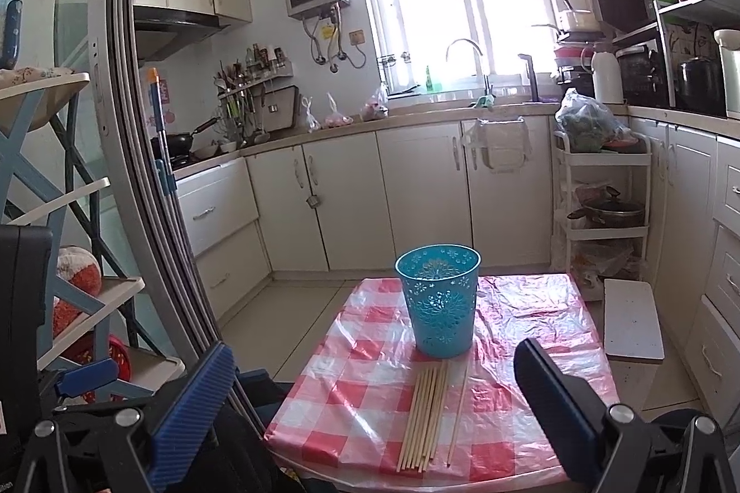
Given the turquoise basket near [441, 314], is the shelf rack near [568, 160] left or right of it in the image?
Right.
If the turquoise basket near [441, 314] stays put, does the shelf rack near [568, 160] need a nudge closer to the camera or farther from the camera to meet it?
Closer.
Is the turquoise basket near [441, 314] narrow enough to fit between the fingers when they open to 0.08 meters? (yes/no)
No.
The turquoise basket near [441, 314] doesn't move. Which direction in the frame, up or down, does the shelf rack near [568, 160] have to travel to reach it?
Down.
